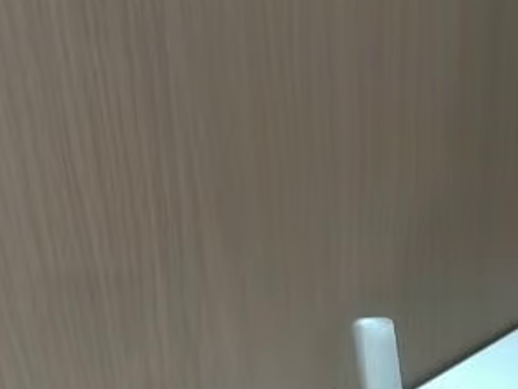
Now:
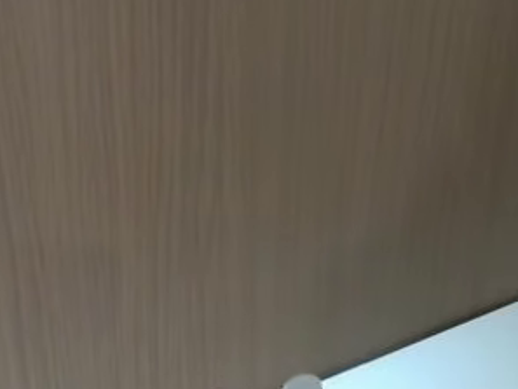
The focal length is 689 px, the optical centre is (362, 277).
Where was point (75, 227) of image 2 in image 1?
[60, 335]
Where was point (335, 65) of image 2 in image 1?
[306, 129]
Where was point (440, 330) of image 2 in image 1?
[447, 366]
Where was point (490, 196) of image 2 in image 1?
[483, 226]
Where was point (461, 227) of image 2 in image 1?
[456, 262]
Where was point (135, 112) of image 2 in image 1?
[106, 212]
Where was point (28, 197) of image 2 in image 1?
[8, 315]
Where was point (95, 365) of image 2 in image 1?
out of view
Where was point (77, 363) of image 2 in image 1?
out of view
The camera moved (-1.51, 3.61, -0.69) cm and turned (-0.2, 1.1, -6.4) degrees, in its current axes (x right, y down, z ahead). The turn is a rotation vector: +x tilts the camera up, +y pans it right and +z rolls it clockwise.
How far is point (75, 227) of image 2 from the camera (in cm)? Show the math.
Same point in image 1: (60, 335)
Lens distortion: small
Without the rotation = (60, 335) rotated by (0.2, -1.1, 6.4) degrees = (40, 298)
Parallax in y = 298 - 227 = 71 px
Pixels from centre = 298 - 277 = 21 px
Depth = (focal length * move down - pixels from centre * move ahead) / parallax = (689 * 3.61 - 21 * (-0.69)) / 71 = (2487.29 - (-14.49)) / 71 = 2501.78 / 71 = 35.2 cm
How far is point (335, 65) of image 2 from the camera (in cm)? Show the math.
Same point in image 1: (306, 129)
Lens distortion: small
Without the rotation = (306, 129) rotated by (0.2, -1.1, 6.4) degrees = (310, 120)
Parallax in y = 120 - 65 = 55 px
Pixels from centre = 120 - 277 = -157 px
Depth = (focal length * move down - pixels from centre * move ahead) / parallax = (689 * 3.61 - (-157) * (-0.69)) / 55 = (2487.29 - 108.33) / 55 = 2378.96 / 55 = 43.3 cm
